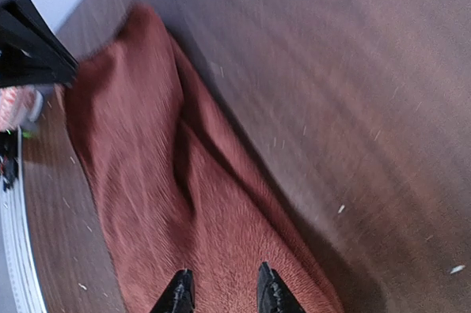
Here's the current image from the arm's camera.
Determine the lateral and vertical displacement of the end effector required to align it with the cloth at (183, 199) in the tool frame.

Go 0.028 meters left and 0.023 meters down.

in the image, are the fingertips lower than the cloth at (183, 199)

Yes.

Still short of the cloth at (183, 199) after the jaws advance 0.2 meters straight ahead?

no

